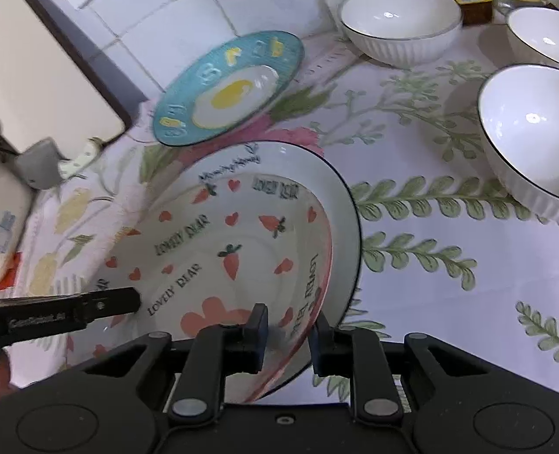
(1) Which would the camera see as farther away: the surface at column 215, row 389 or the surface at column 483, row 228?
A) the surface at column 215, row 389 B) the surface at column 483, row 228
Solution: B
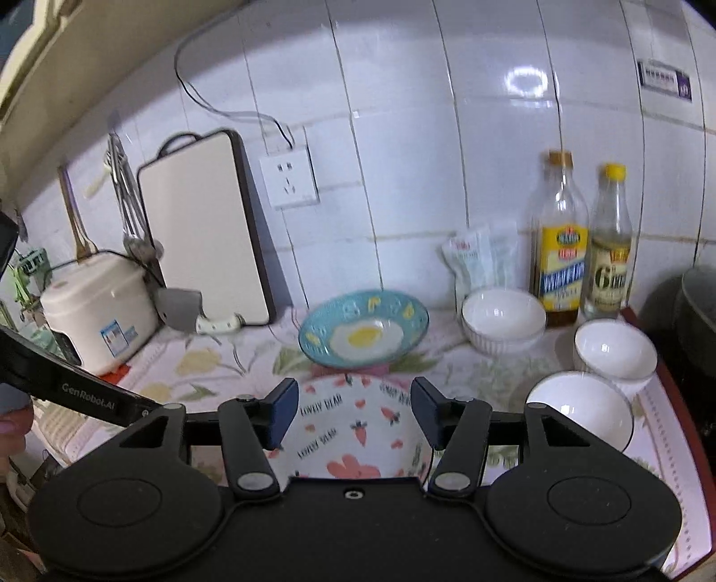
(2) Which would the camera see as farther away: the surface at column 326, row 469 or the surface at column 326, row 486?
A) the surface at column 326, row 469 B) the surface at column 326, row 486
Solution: A
